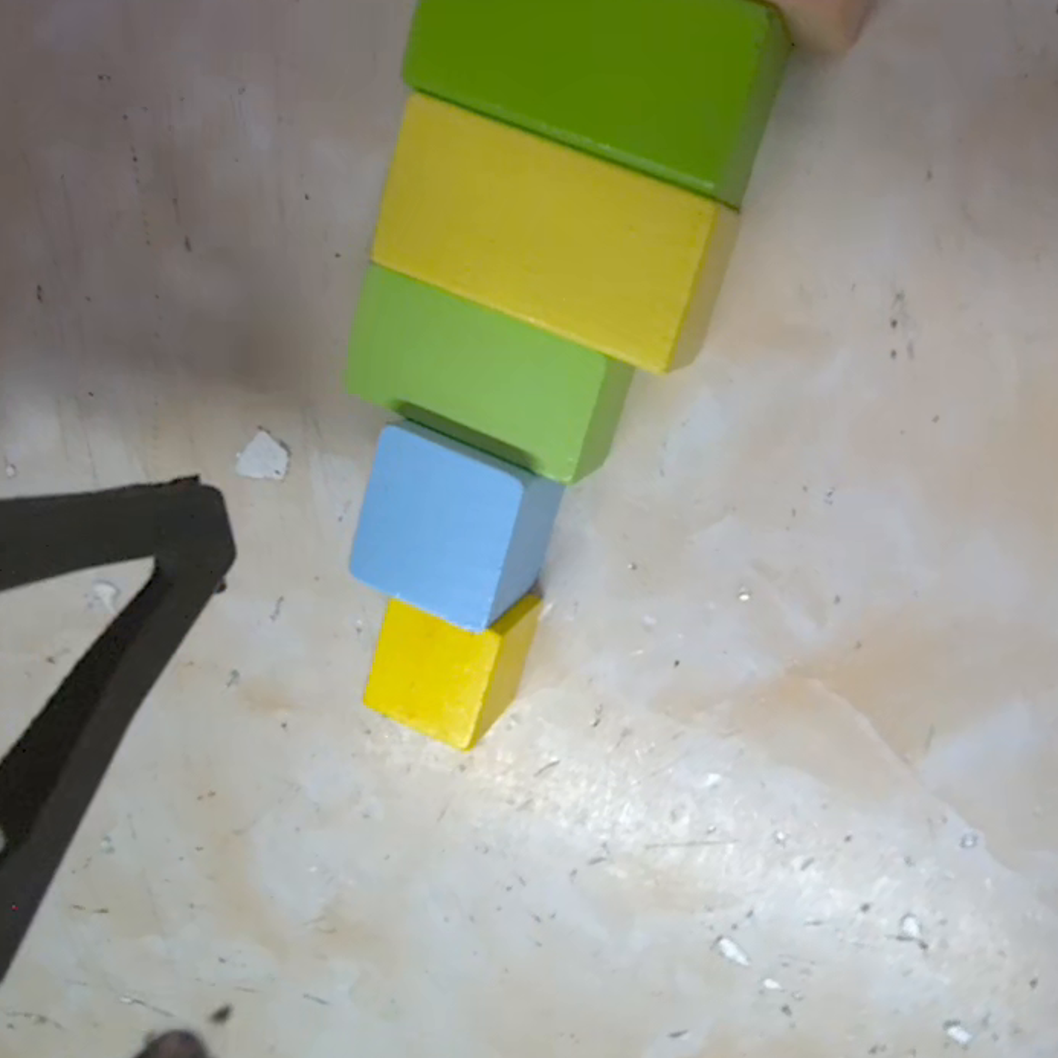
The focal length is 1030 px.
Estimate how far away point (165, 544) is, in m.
0.176
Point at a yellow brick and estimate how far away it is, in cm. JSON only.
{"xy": [542, 232], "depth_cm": 18.3}
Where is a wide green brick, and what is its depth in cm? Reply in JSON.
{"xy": [573, 41], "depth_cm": 17.7}
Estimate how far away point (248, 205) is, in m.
0.225
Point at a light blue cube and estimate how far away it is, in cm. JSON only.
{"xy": [451, 532], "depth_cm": 19.5}
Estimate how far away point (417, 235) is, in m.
0.189
